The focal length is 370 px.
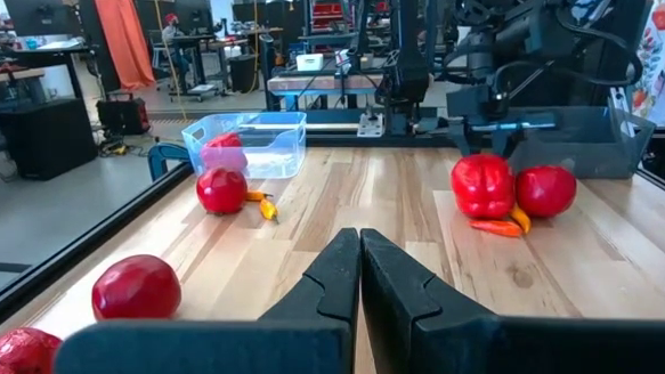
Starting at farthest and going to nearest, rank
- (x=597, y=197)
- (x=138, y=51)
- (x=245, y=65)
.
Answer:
(x=245, y=65)
(x=138, y=51)
(x=597, y=197)

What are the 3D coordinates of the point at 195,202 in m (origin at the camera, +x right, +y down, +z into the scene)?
(-0.202, 0.023, 0.543)

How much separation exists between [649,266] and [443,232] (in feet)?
0.650

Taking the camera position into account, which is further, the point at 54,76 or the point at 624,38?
the point at 54,76

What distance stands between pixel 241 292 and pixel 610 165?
1.811 ft

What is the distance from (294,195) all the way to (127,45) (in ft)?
15.195

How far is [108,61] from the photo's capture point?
4005 mm

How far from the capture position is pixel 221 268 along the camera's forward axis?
0.392m

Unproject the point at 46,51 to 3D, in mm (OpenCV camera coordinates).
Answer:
(-2640, -1246, 3320)

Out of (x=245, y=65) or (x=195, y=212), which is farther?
(x=245, y=65)

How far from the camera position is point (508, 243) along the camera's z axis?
0.414 m

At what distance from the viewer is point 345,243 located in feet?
0.305

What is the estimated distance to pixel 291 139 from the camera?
24.23 inches

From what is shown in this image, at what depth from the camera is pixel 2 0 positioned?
3.085 meters

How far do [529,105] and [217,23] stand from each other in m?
5.153

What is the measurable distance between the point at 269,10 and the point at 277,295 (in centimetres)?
511.7

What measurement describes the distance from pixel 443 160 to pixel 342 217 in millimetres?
270

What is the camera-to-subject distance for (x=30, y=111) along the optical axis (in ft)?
9.423

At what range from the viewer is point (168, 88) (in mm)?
5259

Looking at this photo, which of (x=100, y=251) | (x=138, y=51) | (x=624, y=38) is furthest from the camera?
(x=138, y=51)

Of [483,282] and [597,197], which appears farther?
[597,197]

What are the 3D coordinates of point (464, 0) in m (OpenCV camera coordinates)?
(0.175, -0.247, 0.485)

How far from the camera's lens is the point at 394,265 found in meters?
0.080
